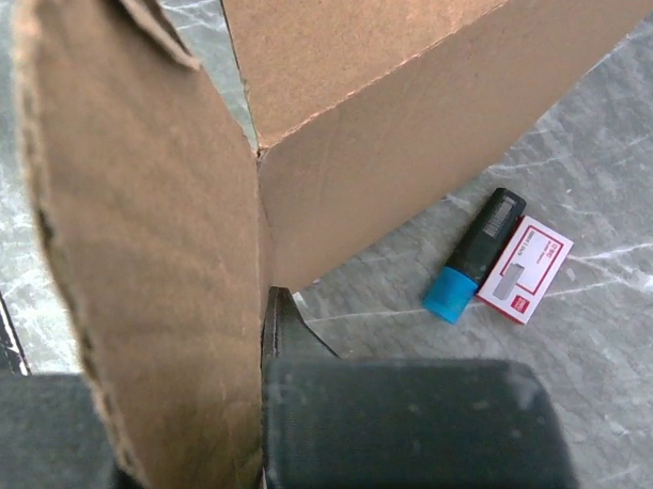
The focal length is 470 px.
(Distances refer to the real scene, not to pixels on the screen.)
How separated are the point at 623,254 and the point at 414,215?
153 mm

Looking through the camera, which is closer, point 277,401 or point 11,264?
point 277,401

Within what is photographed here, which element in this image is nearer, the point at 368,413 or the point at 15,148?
the point at 368,413

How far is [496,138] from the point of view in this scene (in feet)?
0.872

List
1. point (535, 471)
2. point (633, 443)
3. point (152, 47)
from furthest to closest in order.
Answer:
point (633, 443)
point (152, 47)
point (535, 471)

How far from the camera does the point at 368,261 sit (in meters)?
0.348

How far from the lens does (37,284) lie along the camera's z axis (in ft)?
1.131

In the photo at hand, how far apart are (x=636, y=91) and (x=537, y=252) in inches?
6.26

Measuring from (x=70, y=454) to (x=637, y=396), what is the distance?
39.0cm

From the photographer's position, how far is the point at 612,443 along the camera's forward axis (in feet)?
1.074

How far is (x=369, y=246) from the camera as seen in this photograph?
0.350 metres

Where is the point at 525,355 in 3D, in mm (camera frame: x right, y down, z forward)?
(138, 78, 337)

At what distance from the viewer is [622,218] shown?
356mm

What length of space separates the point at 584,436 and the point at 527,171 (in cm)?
18.9

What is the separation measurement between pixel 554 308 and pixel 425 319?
0.091 metres

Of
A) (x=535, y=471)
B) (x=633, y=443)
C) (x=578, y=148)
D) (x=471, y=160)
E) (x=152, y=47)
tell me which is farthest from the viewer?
(x=578, y=148)

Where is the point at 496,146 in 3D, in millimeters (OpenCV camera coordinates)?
(104, -60, 295)

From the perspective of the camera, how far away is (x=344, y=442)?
31 millimetres

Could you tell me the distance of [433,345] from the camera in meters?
0.338

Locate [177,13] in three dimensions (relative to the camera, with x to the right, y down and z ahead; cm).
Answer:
(-12.9, -20.0, 38.7)

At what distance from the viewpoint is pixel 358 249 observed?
327 mm

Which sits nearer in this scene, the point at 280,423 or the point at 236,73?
the point at 280,423

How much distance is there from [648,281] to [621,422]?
100 millimetres
